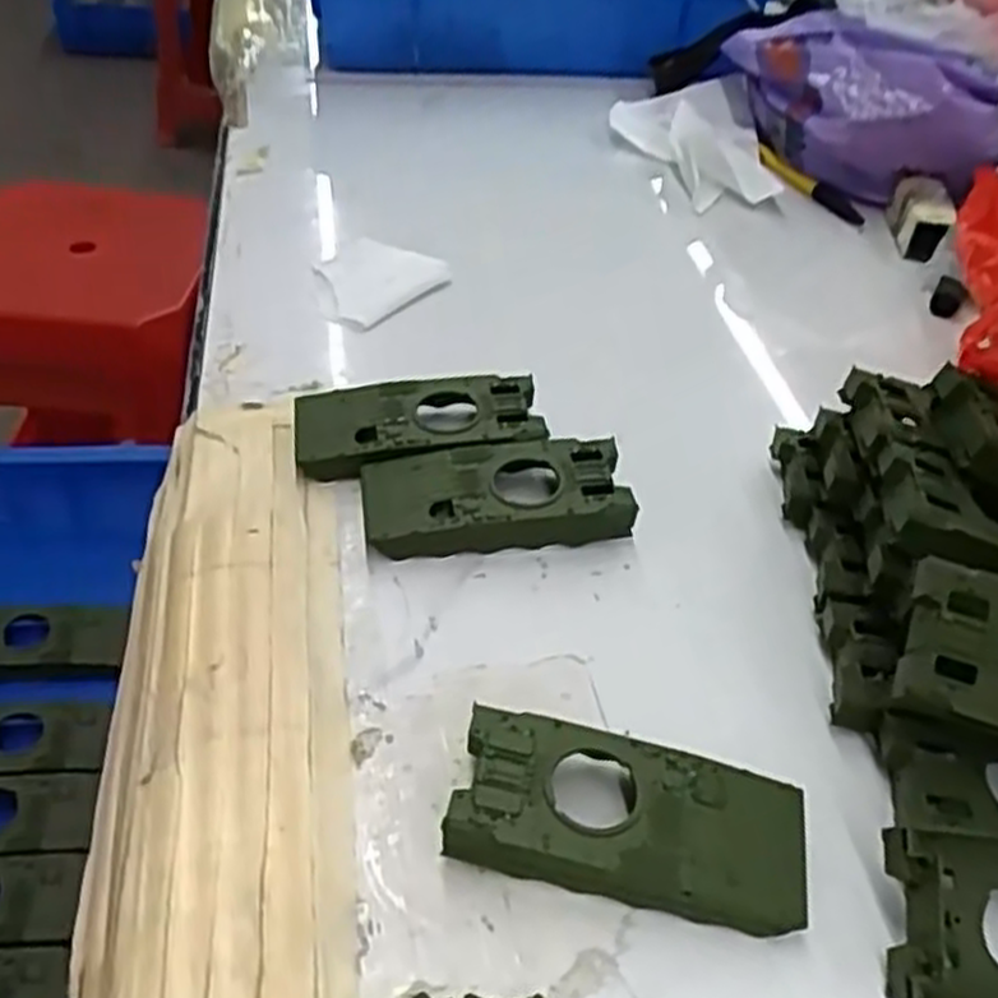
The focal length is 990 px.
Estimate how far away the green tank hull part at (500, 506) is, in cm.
39.8
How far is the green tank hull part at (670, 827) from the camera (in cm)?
29.7
